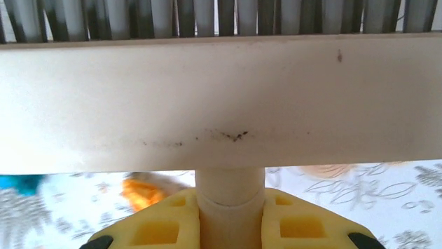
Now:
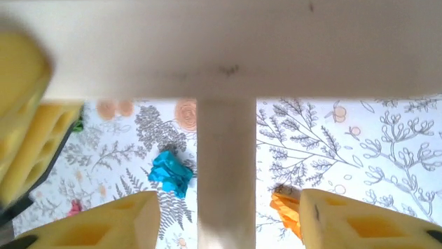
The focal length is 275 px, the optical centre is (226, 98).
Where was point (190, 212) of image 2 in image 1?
[48, 212]
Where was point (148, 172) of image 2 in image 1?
hidden
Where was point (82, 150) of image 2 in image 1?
out of view
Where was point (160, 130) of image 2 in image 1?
hidden
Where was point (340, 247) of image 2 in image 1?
on the gripper
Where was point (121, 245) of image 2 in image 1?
on the gripper
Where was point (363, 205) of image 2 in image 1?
on the gripper
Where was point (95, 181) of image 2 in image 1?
out of view
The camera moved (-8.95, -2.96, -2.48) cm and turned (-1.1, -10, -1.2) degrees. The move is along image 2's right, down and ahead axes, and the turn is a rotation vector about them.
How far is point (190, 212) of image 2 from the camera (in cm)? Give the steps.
Match in image 1: (48, 212)
Lens distortion: small
Without the rotation = (48, 212) rotated by (1.1, 10, 1.2) degrees = (109, 193)
Disparity in x = 109 - 190 = -81 px
Pixels from centre = 109 - 226 = -117 px
Depth = (focal length * move right - pixels from centre * move ahead) / disparity = (275 * (-8.95) - (-117) * (-2.48)) / (-81) = (-2461.25 - 290.16) / (-81) = -2751.41 / (-81) = 34.0 cm
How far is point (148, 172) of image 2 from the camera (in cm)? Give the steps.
Match in image 1: hidden, so can't triangulate
Depth by eye: about 35.8 cm
